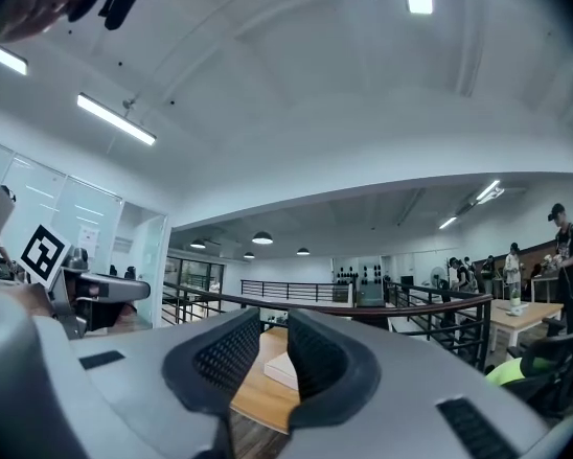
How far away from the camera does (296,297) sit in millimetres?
7304

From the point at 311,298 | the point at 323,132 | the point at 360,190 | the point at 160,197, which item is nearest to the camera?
the point at 360,190

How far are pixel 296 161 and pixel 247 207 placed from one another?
0.873 meters

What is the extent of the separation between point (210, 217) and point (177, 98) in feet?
6.563

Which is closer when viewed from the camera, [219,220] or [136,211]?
[219,220]

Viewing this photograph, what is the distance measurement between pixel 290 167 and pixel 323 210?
3732mm

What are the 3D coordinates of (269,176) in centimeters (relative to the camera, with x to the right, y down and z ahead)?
(-22.6, -71.1, 203.2)

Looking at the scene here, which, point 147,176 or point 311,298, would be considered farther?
point 311,298

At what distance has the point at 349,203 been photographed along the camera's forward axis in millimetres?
4908

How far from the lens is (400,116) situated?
1439mm

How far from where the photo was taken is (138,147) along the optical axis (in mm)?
2048

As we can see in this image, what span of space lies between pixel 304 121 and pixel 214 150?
1.862 metres

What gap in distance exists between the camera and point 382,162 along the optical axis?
1.427m

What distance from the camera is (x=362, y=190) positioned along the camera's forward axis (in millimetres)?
1542

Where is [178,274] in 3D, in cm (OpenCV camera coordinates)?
(-464.3, 194.8, 581.0)

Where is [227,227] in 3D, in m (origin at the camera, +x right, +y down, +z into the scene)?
(-2.610, -0.092, 6.693)

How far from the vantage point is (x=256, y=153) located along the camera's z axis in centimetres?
228.8

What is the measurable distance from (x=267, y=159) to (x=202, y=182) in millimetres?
1509

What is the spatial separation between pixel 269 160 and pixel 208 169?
1.483 m

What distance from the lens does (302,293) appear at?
23.903ft

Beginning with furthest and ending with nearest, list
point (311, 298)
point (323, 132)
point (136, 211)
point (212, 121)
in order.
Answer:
1. point (311, 298)
2. point (136, 211)
3. point (212, 121)
4. point (323, 132)

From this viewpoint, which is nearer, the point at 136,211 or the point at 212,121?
the point at 212,121

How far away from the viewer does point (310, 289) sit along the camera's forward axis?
7.160 meters
